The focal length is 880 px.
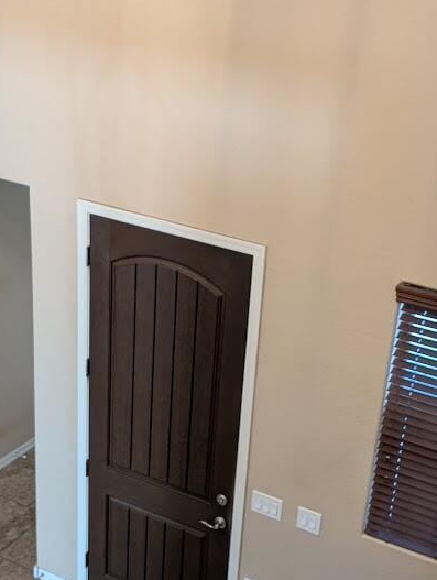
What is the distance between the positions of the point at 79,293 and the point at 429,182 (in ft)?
6.46

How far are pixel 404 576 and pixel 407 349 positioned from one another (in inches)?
44.1

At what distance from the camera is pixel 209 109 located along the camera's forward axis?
391 cm

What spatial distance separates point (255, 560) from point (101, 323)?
1.47 metres

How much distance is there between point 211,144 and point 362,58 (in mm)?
797

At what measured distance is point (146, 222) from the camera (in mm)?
4269

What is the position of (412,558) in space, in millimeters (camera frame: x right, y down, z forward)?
(897, 1243, 4007)

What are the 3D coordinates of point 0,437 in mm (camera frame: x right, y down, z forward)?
(-1589, 1077, 6450)

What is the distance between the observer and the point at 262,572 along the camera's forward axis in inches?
176

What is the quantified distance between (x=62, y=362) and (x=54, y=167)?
107 centimetres

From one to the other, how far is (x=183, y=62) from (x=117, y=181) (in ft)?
2.26

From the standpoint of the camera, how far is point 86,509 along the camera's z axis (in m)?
5.06

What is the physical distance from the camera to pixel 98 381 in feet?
15.6

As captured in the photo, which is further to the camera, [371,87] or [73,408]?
[73,408]

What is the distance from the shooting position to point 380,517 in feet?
13.4

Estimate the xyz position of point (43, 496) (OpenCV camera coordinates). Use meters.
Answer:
(-1.04, 1.22, 5.21)

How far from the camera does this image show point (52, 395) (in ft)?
16.2

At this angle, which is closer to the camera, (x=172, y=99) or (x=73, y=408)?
(x=172, y=99)

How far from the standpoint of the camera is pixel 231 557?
14.9 ft

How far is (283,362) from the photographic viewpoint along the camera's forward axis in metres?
4.08
